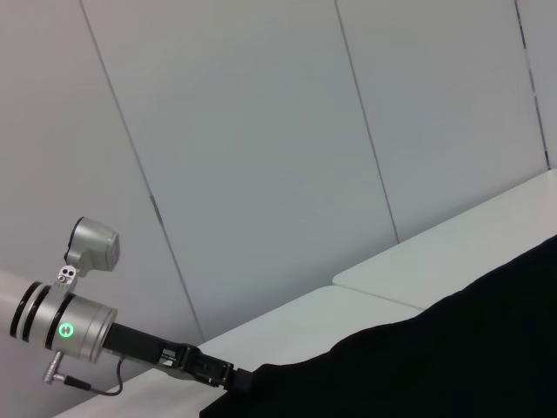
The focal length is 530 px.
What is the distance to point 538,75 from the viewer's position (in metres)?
1.043

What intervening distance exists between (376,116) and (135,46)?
0.419 metres

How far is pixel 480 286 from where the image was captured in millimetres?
656

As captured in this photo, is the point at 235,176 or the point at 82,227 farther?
the point at 235,176

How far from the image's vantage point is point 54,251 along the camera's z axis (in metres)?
0.739

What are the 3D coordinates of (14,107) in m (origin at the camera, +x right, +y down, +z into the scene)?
(-0.353, -0.136, 0.699)

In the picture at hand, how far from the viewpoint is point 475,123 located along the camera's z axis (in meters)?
1.018

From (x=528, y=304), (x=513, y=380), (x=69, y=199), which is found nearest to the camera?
(x=513, y=380)

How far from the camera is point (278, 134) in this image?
85.8 cm

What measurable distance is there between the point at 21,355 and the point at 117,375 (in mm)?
134

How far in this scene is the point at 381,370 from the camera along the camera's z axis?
1.774ft

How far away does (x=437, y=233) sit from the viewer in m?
0.924

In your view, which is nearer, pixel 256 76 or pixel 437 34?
pixel 256 76

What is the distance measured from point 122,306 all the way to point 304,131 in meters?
0.396

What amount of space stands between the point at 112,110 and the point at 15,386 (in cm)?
40.4

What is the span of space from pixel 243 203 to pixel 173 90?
0.203 metres

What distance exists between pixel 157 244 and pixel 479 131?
646 millimetres

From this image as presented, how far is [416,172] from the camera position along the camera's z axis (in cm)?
97.9

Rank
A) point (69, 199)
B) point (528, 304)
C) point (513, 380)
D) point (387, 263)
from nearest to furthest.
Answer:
1. point (513, 380)
2. point (528, 304)
3. point (69, 199)
4. point (387, 263)

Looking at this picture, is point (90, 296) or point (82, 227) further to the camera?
point (90, 296)

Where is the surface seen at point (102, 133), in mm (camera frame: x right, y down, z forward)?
(-255, -109, 747)

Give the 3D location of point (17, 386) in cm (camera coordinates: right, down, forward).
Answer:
(-36.4, 24.1, 73.0)

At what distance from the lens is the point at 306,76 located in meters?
0.867
